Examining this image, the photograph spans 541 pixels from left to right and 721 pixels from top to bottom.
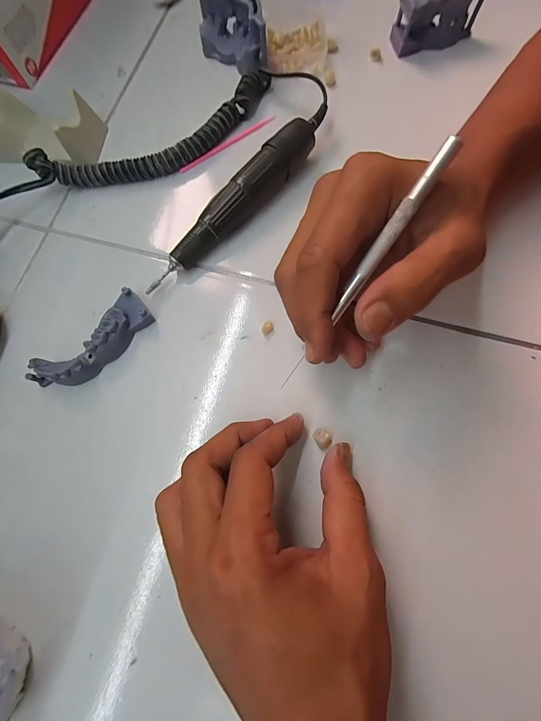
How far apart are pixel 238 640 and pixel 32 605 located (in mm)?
158

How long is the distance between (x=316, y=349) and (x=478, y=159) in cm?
15.4

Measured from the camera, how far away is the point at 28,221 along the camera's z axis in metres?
0.25

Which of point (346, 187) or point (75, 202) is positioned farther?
point (75, 202)

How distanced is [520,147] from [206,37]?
0.899ft

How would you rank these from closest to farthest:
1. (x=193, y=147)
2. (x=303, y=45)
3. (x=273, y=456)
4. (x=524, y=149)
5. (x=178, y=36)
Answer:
(x=273, y=456)
(x=524, y=149)
(x=193, y=147)
(x=303, y=45)
(x=178, y=36)

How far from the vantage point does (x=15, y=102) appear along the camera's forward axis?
252 millimetres

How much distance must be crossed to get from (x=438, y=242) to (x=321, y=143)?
17.3 cm

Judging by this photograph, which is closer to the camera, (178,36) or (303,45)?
(303,45)

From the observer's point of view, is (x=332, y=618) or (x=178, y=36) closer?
(x=332, y=618)

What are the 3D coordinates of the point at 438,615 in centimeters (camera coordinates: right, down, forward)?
(9.8, 15.0, 17.9)

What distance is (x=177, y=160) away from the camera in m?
0.25

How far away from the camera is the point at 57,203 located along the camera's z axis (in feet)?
0.82

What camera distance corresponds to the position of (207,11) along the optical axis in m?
0.27

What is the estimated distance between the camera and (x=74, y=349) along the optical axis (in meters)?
0.25

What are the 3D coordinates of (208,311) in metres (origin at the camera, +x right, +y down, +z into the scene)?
(-0.045, -0.036, 0.226)

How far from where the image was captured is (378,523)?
0.19 m

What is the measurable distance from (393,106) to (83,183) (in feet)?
1.05

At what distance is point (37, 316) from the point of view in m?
0.24

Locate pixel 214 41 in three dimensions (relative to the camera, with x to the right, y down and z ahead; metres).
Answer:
(-0.050, -0.285, 0.272)

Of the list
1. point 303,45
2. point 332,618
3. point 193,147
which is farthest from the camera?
point 303,45

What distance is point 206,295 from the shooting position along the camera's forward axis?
229 mm

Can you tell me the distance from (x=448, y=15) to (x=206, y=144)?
0.24 meters
